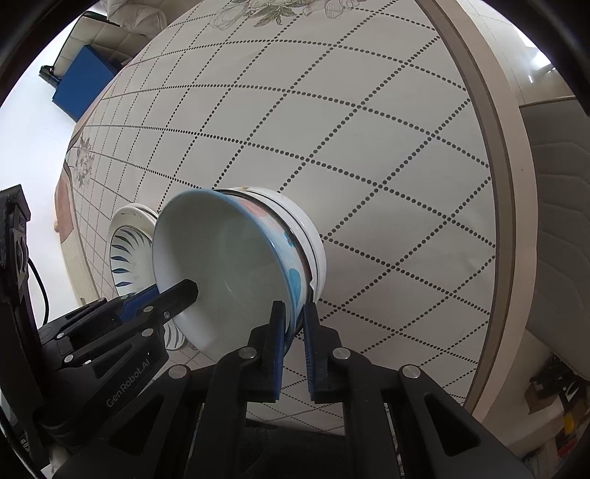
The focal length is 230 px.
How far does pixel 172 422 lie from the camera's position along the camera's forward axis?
43mm

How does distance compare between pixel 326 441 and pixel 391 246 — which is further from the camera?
pixel 326 441

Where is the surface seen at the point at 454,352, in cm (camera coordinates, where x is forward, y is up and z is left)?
(17.4, -10.7, -16.8)

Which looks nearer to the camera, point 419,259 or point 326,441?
point 419,259

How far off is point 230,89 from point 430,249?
23.7cm

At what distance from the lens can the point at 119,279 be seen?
28.0cm

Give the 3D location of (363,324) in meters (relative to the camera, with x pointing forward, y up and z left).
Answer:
(0.202, -0.070, -0.067)

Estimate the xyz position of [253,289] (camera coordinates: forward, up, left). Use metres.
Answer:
(0.182, -0.032, 0.032)

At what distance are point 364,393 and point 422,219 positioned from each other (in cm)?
14.6

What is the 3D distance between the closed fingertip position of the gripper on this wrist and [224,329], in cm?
7.6

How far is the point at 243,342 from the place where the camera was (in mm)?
164

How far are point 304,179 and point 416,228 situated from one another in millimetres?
100

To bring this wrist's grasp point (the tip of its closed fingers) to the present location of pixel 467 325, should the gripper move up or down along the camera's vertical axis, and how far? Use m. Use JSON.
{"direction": "down", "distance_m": 0.037}

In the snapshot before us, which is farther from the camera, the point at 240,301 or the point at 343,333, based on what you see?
the point at 343,333

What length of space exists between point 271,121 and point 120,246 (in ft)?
0.881

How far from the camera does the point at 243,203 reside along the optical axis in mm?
107

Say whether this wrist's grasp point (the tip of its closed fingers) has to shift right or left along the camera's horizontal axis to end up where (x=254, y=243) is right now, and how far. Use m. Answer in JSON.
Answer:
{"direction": "left", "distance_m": 0.031}

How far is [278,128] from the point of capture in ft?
0.579

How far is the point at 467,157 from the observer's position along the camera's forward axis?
0.424 feet

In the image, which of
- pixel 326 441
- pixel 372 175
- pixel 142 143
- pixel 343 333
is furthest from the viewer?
pixel 326 441

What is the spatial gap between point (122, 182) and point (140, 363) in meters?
0.324

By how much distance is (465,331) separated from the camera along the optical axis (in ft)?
0.542

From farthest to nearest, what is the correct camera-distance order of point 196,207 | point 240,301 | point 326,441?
point 326,441
point 240,301
point 196,207

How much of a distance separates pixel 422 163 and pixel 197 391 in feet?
0.637

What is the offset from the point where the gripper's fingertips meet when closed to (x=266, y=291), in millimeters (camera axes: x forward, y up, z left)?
(50, 3, 22)

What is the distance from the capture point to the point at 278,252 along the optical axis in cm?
10.2

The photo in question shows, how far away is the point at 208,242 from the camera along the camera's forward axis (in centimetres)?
16.7
